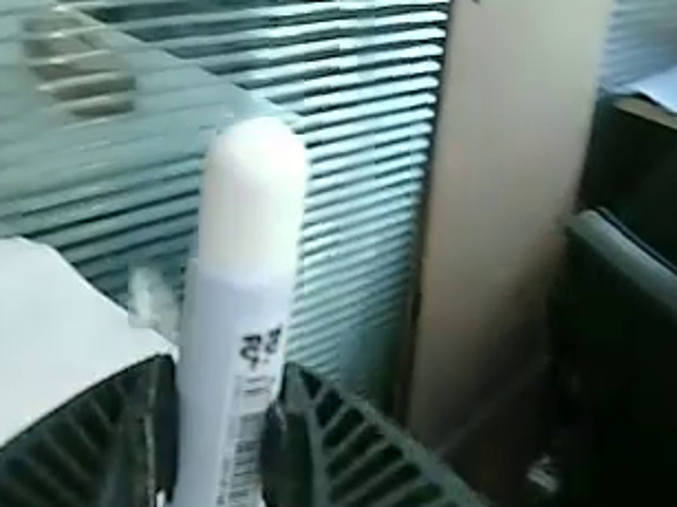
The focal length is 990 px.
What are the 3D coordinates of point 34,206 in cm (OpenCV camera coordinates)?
(-27.8, -4.3, 88.8)

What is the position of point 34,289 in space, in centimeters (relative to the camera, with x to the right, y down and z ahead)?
(-24.5, 3.0, 78.4)

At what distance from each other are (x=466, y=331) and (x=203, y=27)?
25.06 inches

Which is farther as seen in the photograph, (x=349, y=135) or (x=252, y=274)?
(x=349, y=135)

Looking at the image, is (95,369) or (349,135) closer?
(95,369)

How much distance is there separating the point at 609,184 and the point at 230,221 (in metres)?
1.591

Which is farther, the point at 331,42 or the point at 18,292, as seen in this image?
the point at 331,42

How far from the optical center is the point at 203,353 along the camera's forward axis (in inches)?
5.09

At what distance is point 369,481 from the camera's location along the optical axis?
10.8 centimetres

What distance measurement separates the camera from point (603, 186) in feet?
5.328

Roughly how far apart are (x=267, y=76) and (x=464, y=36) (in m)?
0.243

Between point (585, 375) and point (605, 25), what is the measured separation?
714 millimetres

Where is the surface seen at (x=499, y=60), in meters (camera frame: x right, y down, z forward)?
(0.194, -0.234, 1.220)

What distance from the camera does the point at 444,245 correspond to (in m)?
1.274

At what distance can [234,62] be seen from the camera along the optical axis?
1.009 m

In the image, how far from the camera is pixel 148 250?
3.353ft

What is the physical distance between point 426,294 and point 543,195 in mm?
273

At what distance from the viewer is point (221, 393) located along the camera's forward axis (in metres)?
0.130

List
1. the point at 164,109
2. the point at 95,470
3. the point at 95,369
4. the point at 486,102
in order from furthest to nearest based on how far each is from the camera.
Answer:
the point at 486,102
the point at 164,109
the point at 95,369
the point at 95,470

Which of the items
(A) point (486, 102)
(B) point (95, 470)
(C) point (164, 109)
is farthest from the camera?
(A) point (486, 102)

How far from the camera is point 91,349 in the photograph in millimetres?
730

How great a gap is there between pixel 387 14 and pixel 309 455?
1.090 metres

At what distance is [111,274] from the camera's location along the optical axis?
0.989m
